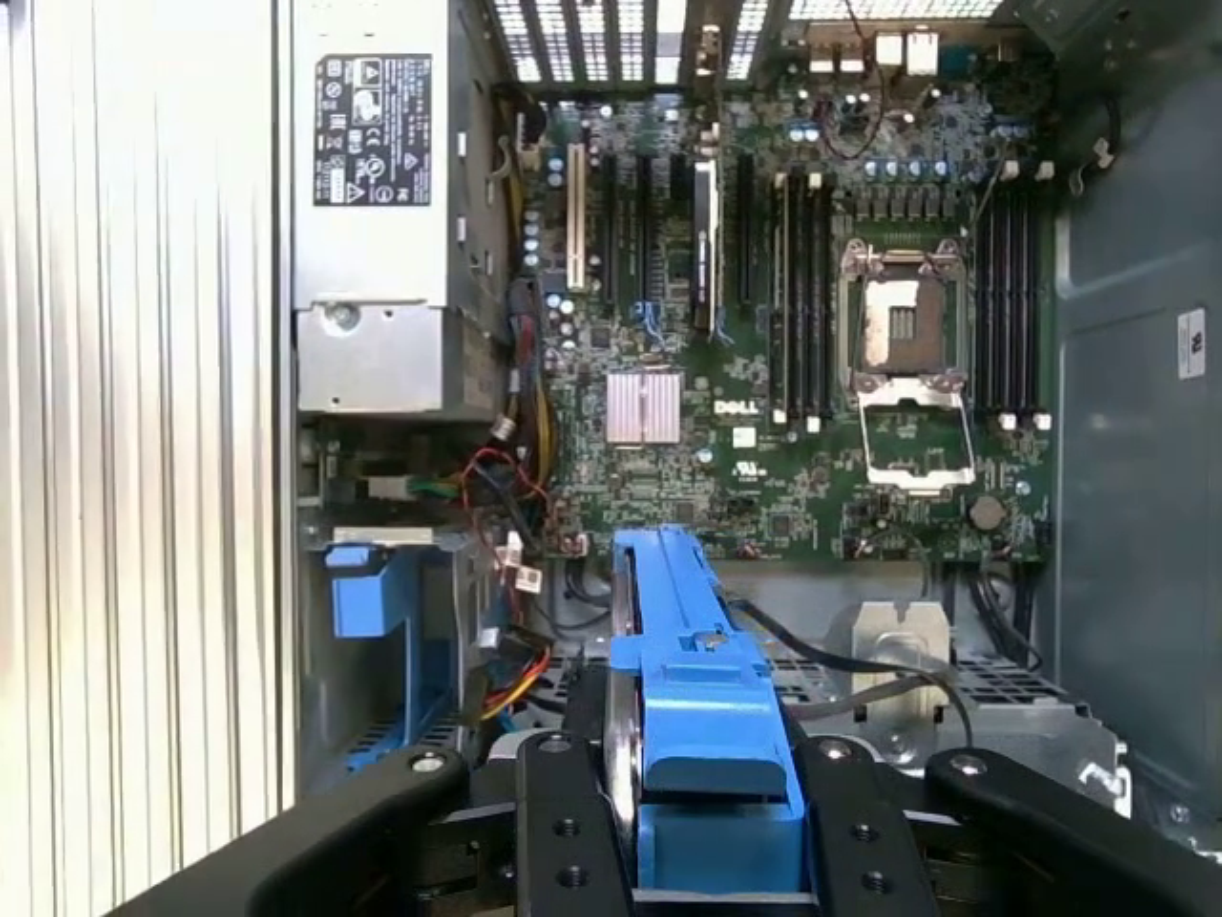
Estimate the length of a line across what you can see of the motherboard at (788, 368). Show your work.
Actual span: about 29.4 cm
Edge pixels: (786, 79), (790, 558)
Apparent span = sqrt((790 - 786)^2 + (558 - 79)^2) = 479 px
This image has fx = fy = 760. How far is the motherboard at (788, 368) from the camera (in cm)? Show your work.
Depth = focal length * actual span / apparent span = 760 * 29.4 / 479 = 46.6 cm
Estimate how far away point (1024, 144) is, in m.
0.457
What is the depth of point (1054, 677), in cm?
46.1
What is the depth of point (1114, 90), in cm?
40.9
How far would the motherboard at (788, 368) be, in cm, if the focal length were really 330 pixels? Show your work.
Depth = focal length * actual span / apparent span = 330 * 29.4 / 479 = 20.3 cm
